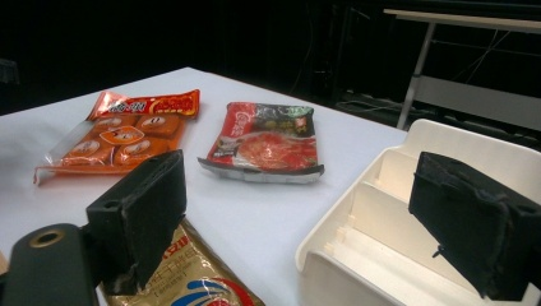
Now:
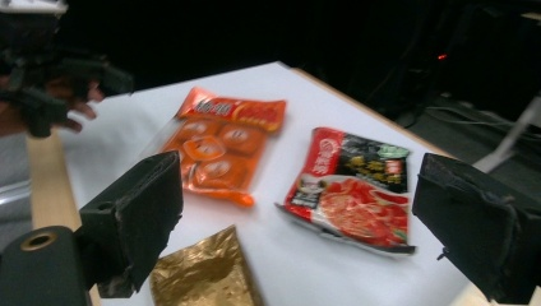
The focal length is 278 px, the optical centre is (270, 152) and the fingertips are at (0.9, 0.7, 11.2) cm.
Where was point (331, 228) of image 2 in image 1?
[251, 167]
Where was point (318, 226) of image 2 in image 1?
[240, 168]
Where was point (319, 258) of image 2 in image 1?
[247, 198]
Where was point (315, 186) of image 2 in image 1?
[234, 143]
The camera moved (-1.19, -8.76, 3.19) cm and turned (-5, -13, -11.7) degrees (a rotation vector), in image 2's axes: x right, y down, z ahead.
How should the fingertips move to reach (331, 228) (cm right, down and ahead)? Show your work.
Match in image 1: (251, 167)
Lens distortion: small
Corrected for the turn = (251, 167) rotated by (5, 13, 11.7) degrees = (314, 145)
Shift in y = 145 - 228 = -83 px
Pixels from centre = 145 - 152 = -7 px
Depth = (focal length * move down - pixels from centre * move ahead) / shift = (278 * (-8.76) - (-7) * 3.19) / (-83) = (-2435.28 - (-22.33)) / (-83) = -2412.95 / (-83) = 29.1 cm
Right of the camera = (x - centre x) * depth / focal length = (331 - 270) * 29.1 / 278 = 6.4 cm
Down from the camera = (y - centre y) * depth / focal length = (228 - 152) * 29.1 / 278 = 8.0 cm
Offset = (right, down, depth) - fingertips = (6.4, 8.0, 29.1) - (0.9, 0.7, 11.2) = (5.5, 7.3, 17.9) cm
Would the fingertips close on that exact spot? no
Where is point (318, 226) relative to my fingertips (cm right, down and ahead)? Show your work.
Match in image 1: (240, 168)
Lens distortion: small
Corrected for the turn = (240, 168) rotated by (5, 13, 11.7) degrees = (303, 144)
Shift in y = 144 - 226 = -82 px
Pixels from centre = 144 - 152 = -8 px
Depth = (focal length * move down - pixels from centre * move ahead) / shift = (278 * (-8.76) - (-8) * 3.19) / (-82) = (-2435.28 - (-25.52)) / (-82) = -2409.76 / (-82) = 29.4 cm
Right of the camera = (x - centre x) * depth / focal length = (318 - 270) * 29.4 / 278 = 5.1 cm
Down from the camera = (y - centre y) * depth / focal length = (226 - 152) * 29.4 / 278 = 7.8 cm
Offset = (right, down, depth) - fingertips = (5.1, 7.8, 29.4) - (0.9, 0.7, 11.2) = (4.2, 7.1, 18.2) cm
Would the fingertips close on that exact spot? no
